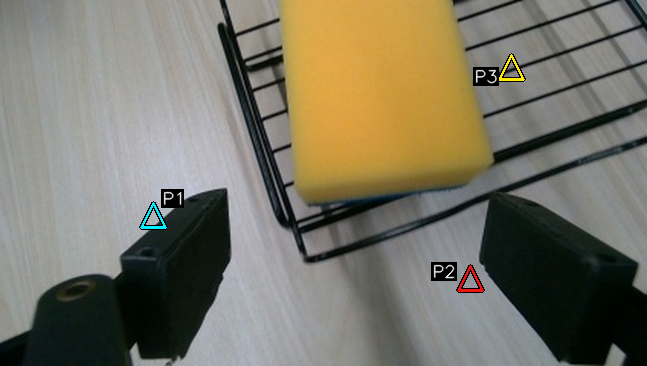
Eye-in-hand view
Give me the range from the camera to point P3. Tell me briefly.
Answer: Looks like 191 mm.
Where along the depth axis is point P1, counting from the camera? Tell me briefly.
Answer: Roughly 187 mm from the viewpoint.
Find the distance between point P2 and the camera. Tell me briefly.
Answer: 166 mm or so.
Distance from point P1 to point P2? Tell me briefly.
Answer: 174 mm or so.
